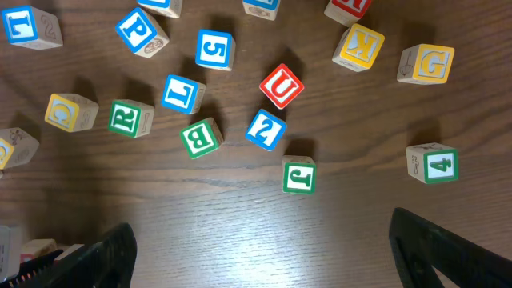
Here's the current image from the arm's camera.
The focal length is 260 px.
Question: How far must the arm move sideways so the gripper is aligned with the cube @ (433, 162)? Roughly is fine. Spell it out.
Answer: right: one hundred sixty-five millimetres

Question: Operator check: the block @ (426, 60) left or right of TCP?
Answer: right

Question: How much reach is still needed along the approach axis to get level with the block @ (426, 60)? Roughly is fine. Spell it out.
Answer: one hundred sixty-two millimetres

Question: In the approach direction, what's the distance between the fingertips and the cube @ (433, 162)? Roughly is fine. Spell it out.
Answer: one hundred thirty-eight millimetres

